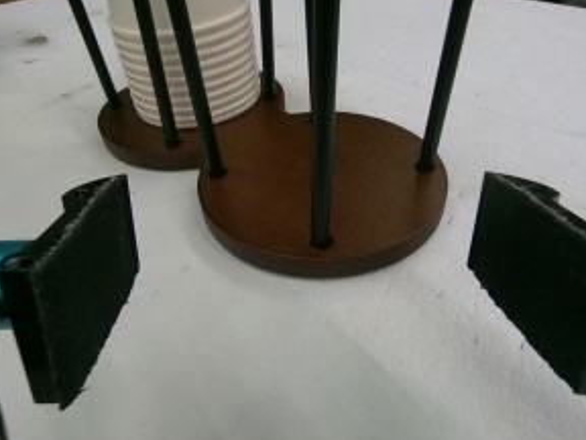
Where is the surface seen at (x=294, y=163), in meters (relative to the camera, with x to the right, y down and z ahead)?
(0.000, -0.025, 0.200)

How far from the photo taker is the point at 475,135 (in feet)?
0.766

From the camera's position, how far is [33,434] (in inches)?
4.82

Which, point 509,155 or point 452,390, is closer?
point 452,390

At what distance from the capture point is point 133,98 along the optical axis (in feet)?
0.784

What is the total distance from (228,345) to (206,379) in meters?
0.014

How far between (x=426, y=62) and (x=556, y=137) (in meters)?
0.111

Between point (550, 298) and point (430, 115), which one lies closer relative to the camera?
point (550, 298)

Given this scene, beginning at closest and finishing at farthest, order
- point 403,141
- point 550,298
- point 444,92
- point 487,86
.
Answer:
point 550,298 → point 444,92 → point 403,141 → point 487,86

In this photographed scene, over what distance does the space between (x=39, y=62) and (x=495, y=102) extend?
340mm

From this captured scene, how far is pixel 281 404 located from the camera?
0.418ft

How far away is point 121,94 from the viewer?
0.266 m

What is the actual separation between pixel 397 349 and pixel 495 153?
12.6 cm

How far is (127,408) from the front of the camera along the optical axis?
12.8 centimetres

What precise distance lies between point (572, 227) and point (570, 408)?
73 millimetres

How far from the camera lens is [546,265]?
86mm

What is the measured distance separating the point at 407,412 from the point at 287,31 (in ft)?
1.065

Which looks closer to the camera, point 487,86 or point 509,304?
point 509,304

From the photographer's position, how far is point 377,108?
0.259m

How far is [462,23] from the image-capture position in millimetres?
151

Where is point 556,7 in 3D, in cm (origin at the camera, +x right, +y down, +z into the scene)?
(21.4, -17.4, 37.2)

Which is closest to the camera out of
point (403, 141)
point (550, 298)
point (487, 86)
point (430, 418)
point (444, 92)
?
point (550, 298)

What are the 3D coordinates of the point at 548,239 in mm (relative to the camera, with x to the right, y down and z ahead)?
(47, 4, 85)
